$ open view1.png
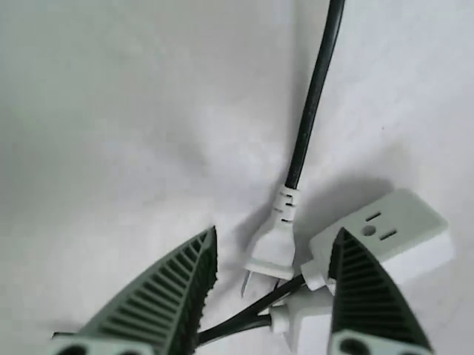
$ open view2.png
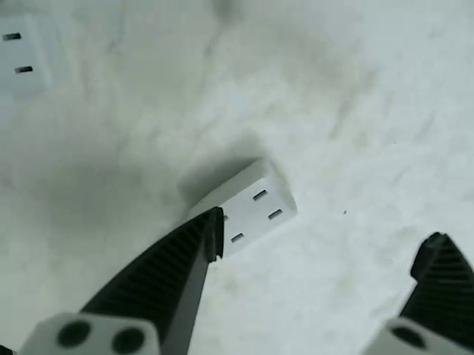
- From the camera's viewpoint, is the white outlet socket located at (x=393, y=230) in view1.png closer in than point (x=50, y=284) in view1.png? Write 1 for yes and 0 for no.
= 1
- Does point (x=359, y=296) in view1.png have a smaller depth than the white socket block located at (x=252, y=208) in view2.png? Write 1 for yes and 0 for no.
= 1
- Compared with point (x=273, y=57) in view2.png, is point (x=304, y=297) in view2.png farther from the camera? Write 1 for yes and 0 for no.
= 1
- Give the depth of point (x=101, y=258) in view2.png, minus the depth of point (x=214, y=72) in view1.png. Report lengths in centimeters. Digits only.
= 5.7
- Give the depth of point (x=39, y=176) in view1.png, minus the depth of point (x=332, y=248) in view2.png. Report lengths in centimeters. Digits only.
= -4.7
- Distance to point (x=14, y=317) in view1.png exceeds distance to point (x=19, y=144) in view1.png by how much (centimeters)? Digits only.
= 2.2
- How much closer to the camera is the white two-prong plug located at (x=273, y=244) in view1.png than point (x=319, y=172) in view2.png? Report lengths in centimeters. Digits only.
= 2.7
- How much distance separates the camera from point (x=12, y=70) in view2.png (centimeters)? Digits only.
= 14.8
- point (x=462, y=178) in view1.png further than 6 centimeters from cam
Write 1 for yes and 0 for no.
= 1
